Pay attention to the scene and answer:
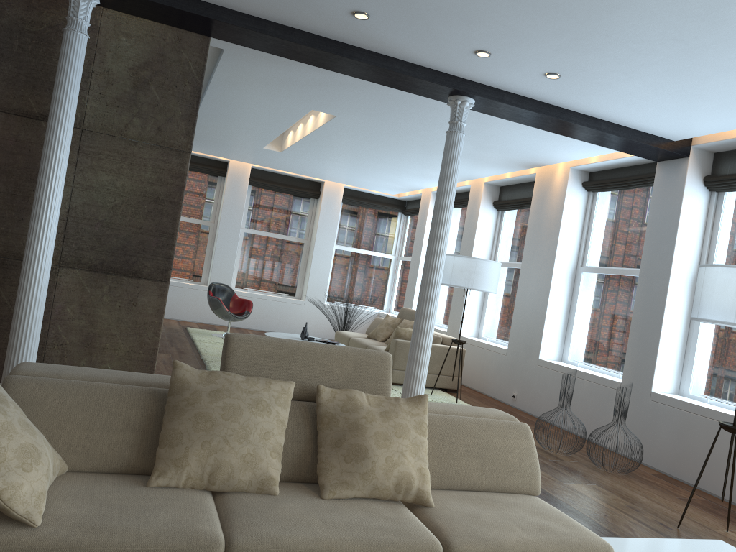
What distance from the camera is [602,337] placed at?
7.14m

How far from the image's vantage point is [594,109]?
5.37m

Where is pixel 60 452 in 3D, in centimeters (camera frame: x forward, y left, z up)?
(234, 113, -65)

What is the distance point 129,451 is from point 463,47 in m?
3.47

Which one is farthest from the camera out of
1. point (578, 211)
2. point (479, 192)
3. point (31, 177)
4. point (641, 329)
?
point (479, 192)

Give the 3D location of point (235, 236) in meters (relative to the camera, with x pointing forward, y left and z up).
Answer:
(11.70, 2.44, 0.72)

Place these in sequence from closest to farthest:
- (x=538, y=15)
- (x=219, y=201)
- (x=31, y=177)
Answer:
(x=538, y=15), (x=31, y=177), (x=219, y=201)

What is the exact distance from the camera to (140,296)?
4803mm

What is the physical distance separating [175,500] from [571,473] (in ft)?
12.5

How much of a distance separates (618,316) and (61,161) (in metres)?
5.62

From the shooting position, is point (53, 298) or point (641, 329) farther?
point (641, 329)

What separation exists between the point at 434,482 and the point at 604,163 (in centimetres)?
538

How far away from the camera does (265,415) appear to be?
8.32 feet

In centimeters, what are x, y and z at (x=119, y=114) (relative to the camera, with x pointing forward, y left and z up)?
(469, 183, 119)

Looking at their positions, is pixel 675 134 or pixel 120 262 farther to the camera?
pixel 675 134

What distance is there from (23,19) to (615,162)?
576 centimetres

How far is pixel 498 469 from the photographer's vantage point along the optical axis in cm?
298

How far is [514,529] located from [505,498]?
0.36 meters

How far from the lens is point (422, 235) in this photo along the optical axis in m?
11.3

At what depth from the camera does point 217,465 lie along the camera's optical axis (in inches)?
93.9

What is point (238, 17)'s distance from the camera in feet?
14.8

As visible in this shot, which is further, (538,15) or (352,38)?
(352,38)

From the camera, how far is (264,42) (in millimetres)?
4776
